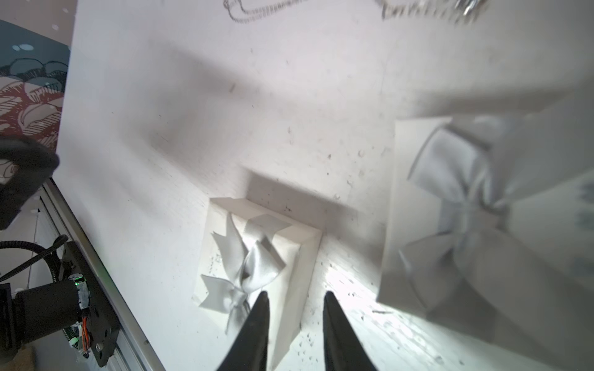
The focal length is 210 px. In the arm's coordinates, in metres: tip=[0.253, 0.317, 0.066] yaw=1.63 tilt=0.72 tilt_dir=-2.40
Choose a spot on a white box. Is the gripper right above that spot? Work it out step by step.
White box: at (295, 241)
Spot straight below the gripper: (331, 271)
Offset right in the image ≈ -0.008 m
Offset up in the image ≈ 0.022 m
Image right, in the arm's axes = (cos(yaw), sin(yaw)) = (cos(1.63), sin(1.63)) = (-0.059, 0.998)
Image up, in the arm's axes = (-sin(yaw), cos(yaw)) = (-0.998, -0.059)
Move = offset right × image right + offset up × image up = -0.008 × (-0.059, 0.998) + 0.022 × (-0.998, -0.059) = (-0.021, -0.009) m
Goal = tip + move = (0.253, 0.317) + (-0.021, -0.009) = (0.232, 0.308) m
Distance to move = √((-0.021)² + (-0.009)²) = 0.023 m
Lined up (within 0.02 m)? 0.023 ≥ 0.02, so no
